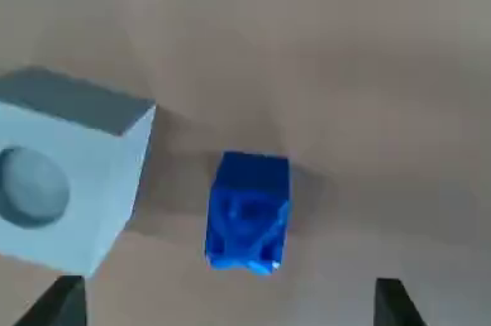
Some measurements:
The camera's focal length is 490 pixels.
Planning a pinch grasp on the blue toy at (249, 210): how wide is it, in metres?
0.045 metres

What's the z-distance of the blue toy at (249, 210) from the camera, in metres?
0.275 metres

